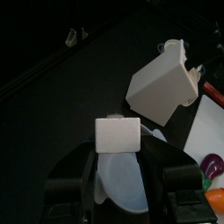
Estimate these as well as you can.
Camera-wise, point (x=6, y=141) or point (x=25, y=74), which is closer? -> point (x=6, y=141)
How far is the flat white rectangular rice block at (x=117, y=136) from me, looking through this camera? Answer in centimetres. Number only. -> 10.3
Find the distance between point (x=32, y=71) and the camera. Answer in centimetres. Number only. -> 37.0
Tell me which of point (x=28, y=129) and point (x=58, y=64) is more distant from the lens. -> point (x=58, y=64)
What depth would a depth sensor at the camera report for point (x=77, y=136)? Answer in centimetres. Number only. -> 32.0
